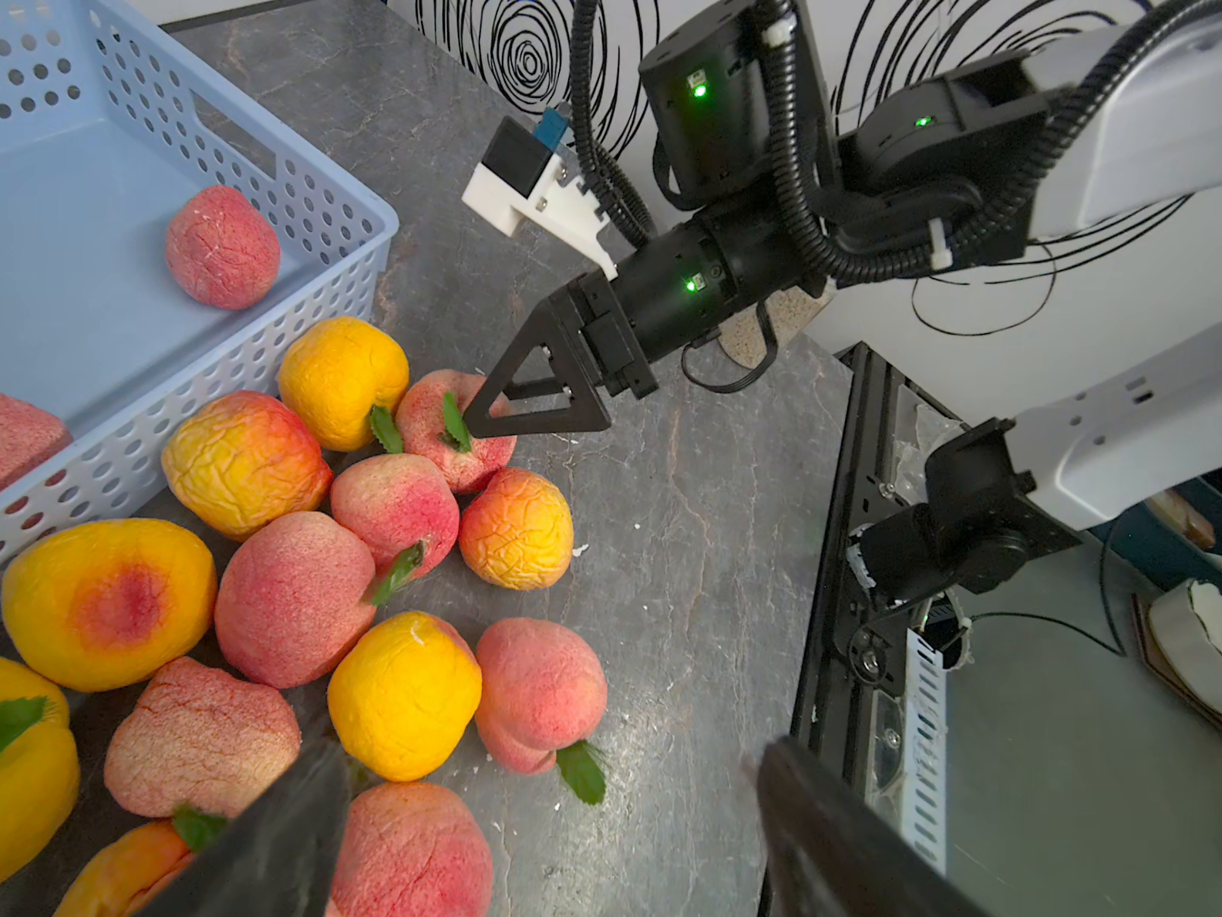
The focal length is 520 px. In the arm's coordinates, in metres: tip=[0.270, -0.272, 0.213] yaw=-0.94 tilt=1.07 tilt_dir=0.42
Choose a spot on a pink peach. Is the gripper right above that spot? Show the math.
Pink peach: pixel (413, 849)
Going straight down, the gripper lands at: (417, 793)
Error right in the image ≈ -0.002 m
Error up in the image ≈ -0.017 m
Image right, in the arm's axes = (cos(yaw), sin(yaw)) = (cos(-0.94), sin(-0.94)) = (0.590, -0.808)
Image up, in the arm's axes = (-sin(yaw), cos(yaw)) = (0.808, 0.590)
Move = error right × image right + error up × image up = -0.002 × (0.590, -0.808) + (-0.017) × (0.808, 0.590) = (-0.015, -0.008) m
Goal = tip + move = (0.270, -0.272) + (-0.015, -0.008) = (0.255, -0.280) m
Distance to move = √((-0.015)² + (-0.008)²) = 0.017 m
Lined up (within 0.02 m)? 0.017 < 0.02, so yes
